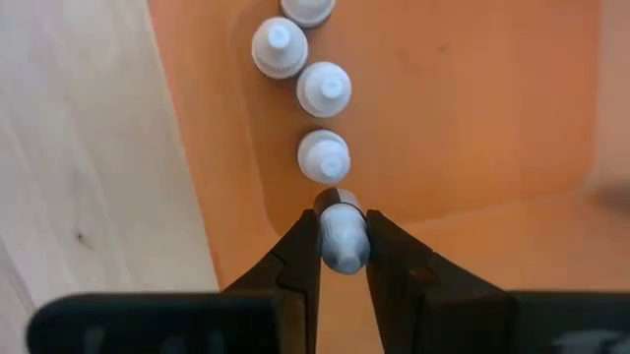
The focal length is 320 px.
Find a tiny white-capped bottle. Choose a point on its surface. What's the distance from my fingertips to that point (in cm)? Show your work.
Where the fingertips would meet: at (345, 232), depth ≈ 10.9 cm
Tiny white-capped bottle: at (279, 40), depth ≈ 10.9 cm
Forward = object depth − fingertip depth = 10.9 − 10.9 = 0.0 cm
Right of the fingertips ≈ -2.3 cm
Down from the fingertips ≈ -6.6 cm
Distance = √(forward² + right² + down²) = √(0.0² + (-2.3)² + (-6.6)²) = 7.0 cm
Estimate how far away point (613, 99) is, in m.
0.15
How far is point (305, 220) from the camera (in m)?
0.10
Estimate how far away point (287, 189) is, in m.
0.14
